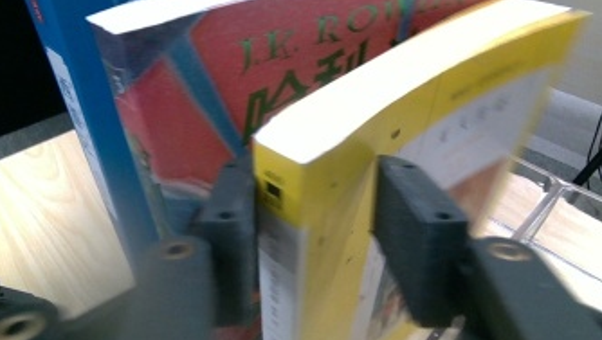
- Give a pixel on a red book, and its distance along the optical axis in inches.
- (298, 63), 4.8 inches
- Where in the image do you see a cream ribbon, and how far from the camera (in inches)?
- I can't tell, because I don't see any cream ribbon.
